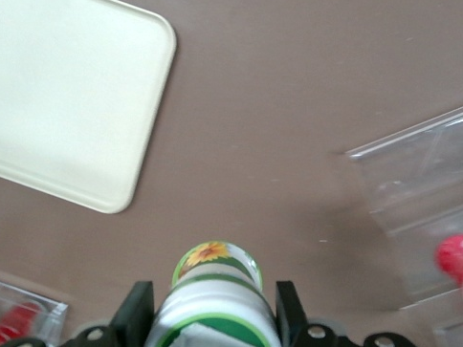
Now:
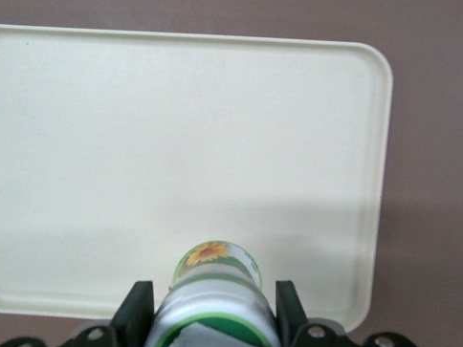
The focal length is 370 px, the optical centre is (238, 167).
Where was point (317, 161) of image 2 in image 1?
[118, 91]
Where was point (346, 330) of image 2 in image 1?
[114, 214]
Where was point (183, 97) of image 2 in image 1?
[35, 20]
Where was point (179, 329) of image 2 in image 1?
moved
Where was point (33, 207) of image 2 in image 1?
out of view
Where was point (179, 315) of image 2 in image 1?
moved
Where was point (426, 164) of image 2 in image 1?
[192, 115]
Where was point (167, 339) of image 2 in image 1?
moved
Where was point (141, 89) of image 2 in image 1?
[7, 6]
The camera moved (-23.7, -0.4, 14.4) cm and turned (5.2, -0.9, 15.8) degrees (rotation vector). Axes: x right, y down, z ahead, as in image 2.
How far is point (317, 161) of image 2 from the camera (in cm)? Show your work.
Same point in image 1: (118, 91)
Lens distortion: small
Corrected for the turn = (118, 91) rotated by (-5.2, 0.9, -15.8) degrees = (114, 159)
Parallax in x = 114 - 317 = -203 px
Pixels from centre = 114 - 238 = -124 px
Depth = (focal length × move right - pixels from centre × move ahead) / parallax = (370 × (-23.7) - (-124) × 14.4) / (-203) = (-8769 - (-1785.6)) / (-203) = -6983.4 / (-203) = 34.4 cm
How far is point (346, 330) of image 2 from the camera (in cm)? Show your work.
Same point in image 1: (114, 214)
Lens distortion: small
Corrected for the turn = (114, 214) rotated by (-5.2, 0.9, -15.8) degrees = (140, 280)
Parallax in x = 140 - 346 = -206 px
Pixels from centre = 140 - 238 = -98 px
Depth = (focal length × move right - pixels from centre × move ahead) / parallax = (370 × (-23.7) - (-98) × 14.4) / (-206) = (-8769 - (-1411.2)) / (-206) = -7357.8 / (-206) = 35.7 cm
